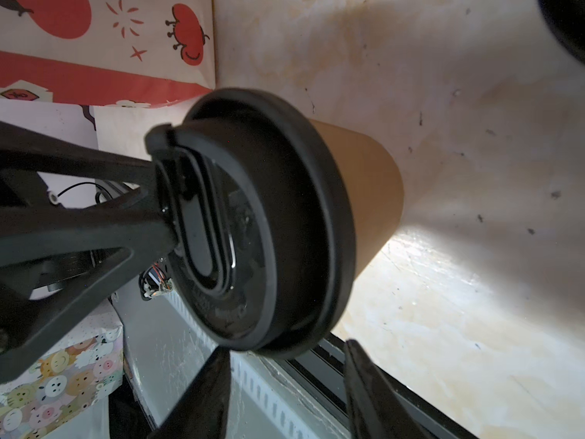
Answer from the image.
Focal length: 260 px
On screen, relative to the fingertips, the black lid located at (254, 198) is higher.
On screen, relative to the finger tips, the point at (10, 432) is lower.
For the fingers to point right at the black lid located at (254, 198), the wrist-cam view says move up.
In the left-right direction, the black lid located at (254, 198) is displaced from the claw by 9 mm left.
